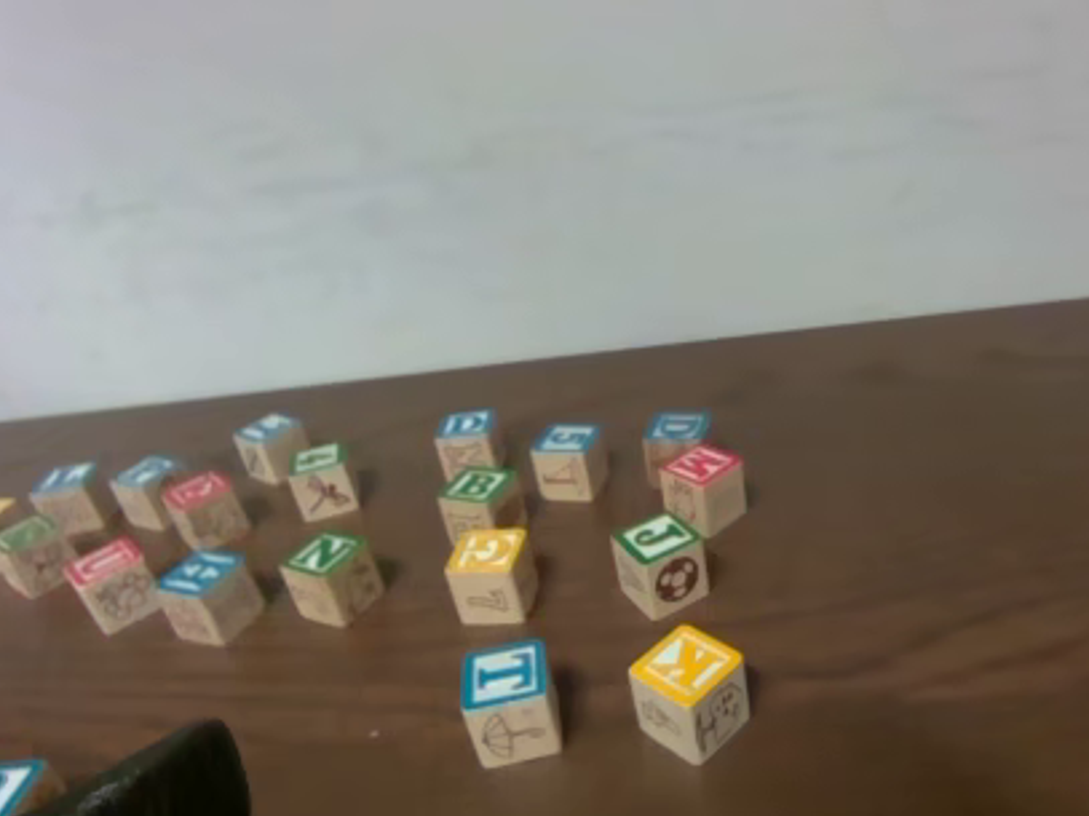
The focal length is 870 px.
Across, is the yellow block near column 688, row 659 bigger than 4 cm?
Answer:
No.
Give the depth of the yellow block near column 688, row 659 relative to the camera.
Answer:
Somewhere near 30.4 cm.
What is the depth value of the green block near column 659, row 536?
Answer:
It's roughly 36.8 cm from the lens.
